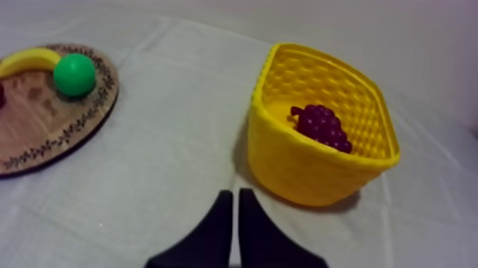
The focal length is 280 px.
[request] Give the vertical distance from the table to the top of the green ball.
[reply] 62 millimetres
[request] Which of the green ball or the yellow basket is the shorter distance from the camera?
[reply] the yellow basket
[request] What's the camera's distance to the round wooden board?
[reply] 291 millimetres
